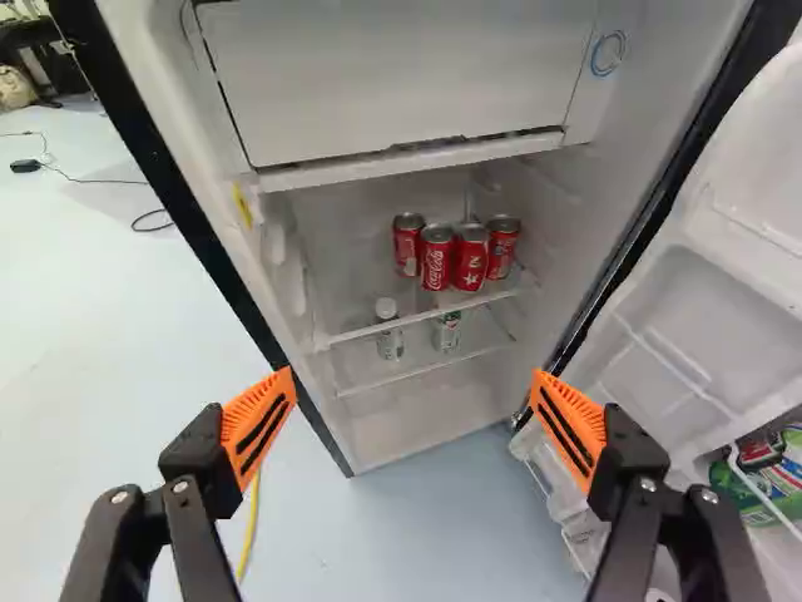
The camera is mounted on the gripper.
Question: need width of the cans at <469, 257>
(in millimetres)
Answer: It measures about 51 mm.

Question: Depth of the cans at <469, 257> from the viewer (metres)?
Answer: The cans at <469, 257> sits about 0.470 m away.

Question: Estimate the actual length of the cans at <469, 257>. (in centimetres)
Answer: Around 10.8 cm long.

